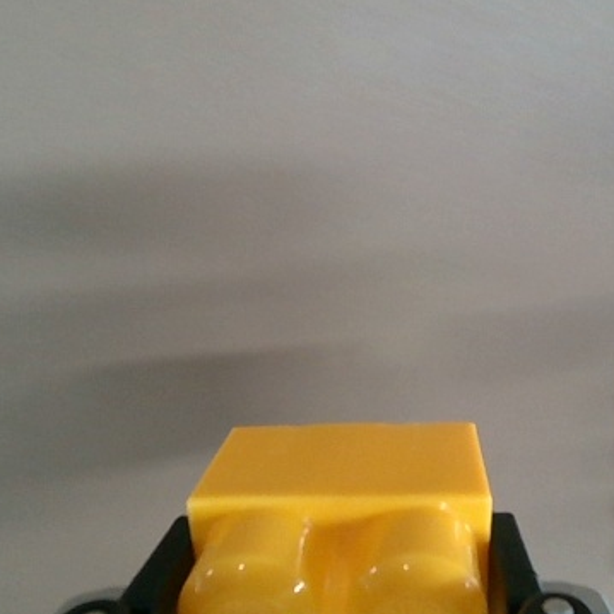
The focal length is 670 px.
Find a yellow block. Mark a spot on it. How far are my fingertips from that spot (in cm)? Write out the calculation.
Where the fingertips would meet: at (346, 542), depth ≈ 16.4 cm
Yellow block: at (354, 524), depth ≈ 13.6 cm
Forward = object depth − fingertip depth = 13.6 − 16.4 = -2.8 cm
Right of the fingertips ≈ 0.3 cm
Down from the fingertips ≈ -1.5 cm
Straight-line distance = √(forward² + right² + down²) = √((-2.8)² + 0.3² + (-1.5)²) = 3.2 cm
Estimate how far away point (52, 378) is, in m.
0.276
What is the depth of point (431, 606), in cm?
12.1
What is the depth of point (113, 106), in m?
0.251
